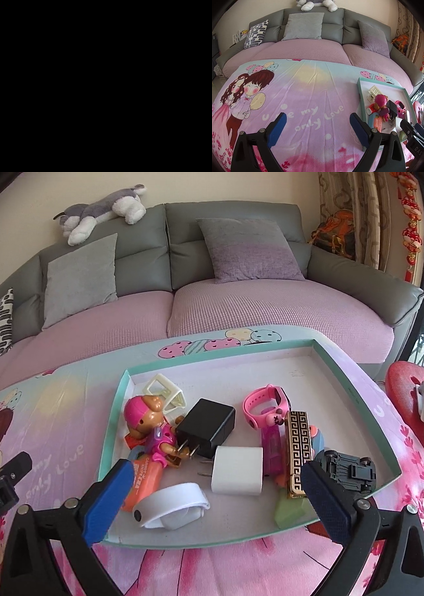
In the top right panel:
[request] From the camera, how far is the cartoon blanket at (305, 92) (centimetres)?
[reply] Maybe 23.6 cm.
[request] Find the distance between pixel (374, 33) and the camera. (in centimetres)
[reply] Approximately 54.3 cm.
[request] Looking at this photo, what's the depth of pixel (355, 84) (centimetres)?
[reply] Estimated at 26.9 cm.
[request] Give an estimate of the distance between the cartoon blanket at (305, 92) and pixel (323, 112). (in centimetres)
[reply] Roughly 8.1 cm.
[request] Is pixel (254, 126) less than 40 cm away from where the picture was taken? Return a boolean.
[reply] true
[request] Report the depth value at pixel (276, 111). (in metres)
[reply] I'd say 0.190 m.
